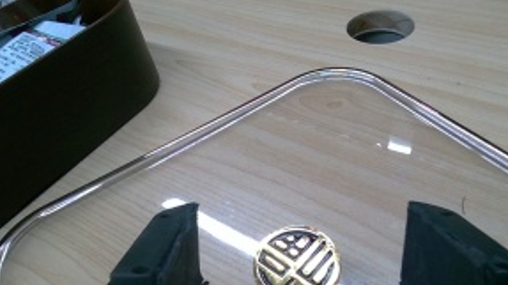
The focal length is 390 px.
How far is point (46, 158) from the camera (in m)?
0.221
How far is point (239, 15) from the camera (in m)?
0.335
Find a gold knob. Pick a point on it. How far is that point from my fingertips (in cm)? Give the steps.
Where the fingertips would meet: at (298, 224), depth ≈ 11.2 cm
Gold knob: at (296, 261), depth ≈ 14.4 cm
Ahead = object depth − fingertip depth = 14.4 − 11.2 = 3.2 cm
Right of the fingertips ≈ 0.2 cm
Down from the fingertips ≈ 1.6 cm
Total distance = √(ahead² + right² + down²) = √(3.2² + 0.2² + 1.6²) = 3.6 cm
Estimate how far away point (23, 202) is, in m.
0.221
